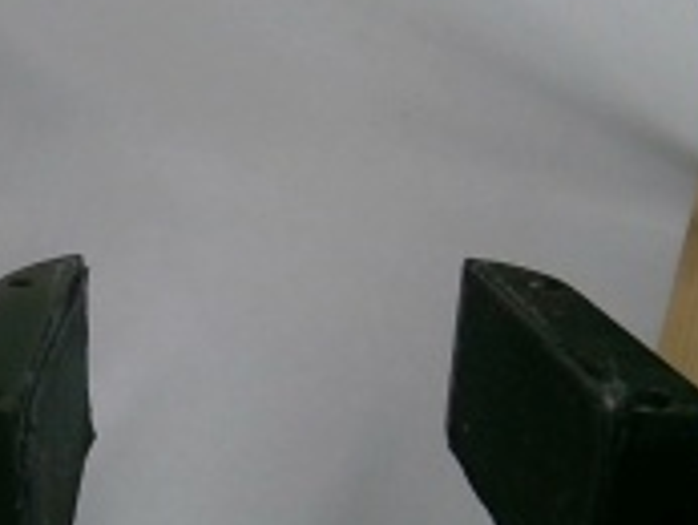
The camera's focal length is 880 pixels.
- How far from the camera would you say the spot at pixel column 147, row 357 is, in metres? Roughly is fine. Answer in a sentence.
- The depth of the spot at pixel column 147, row 357 is 0.18 m.
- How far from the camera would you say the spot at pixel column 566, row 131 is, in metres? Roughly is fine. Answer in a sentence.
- The depth of the spot at pixel column 566, row 131 is 0.29 m.
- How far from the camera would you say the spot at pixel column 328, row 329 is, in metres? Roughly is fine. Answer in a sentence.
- The depth of the spot at pixel column 328, row 329 is 0.20 m.
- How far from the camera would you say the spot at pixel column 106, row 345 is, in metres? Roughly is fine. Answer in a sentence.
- The depth of the spot at pixel column 106, row 345 is 0.17 m.
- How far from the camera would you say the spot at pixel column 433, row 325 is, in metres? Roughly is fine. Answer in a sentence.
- The depth of the spot at pixel column 433, row 325 is 0.22 m.
